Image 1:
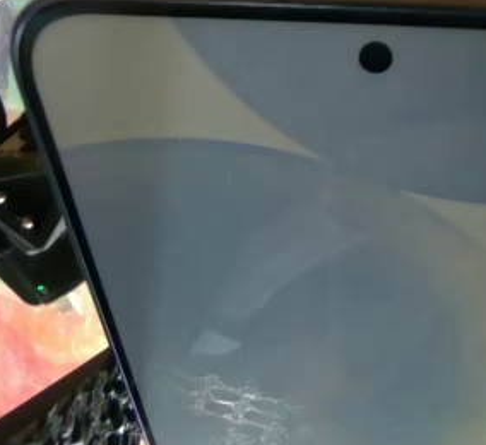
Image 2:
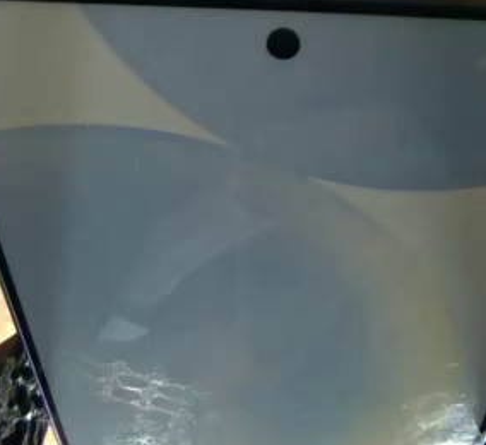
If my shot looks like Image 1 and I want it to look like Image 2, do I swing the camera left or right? right
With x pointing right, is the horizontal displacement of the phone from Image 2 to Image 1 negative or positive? positive
